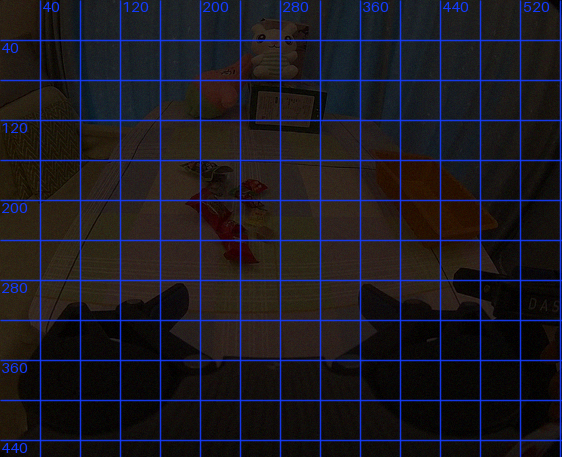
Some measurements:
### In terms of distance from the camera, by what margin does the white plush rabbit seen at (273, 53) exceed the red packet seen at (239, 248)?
25.0cm

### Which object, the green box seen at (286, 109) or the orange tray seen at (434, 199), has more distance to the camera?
The green box

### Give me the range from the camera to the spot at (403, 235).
43.9cm

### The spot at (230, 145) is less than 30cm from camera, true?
No

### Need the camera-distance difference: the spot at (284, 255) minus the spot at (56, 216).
-40.8cm

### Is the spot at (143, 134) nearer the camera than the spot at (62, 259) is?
No

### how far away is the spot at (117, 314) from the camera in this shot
7.9cm

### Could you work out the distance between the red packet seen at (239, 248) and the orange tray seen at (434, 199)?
49.0cm

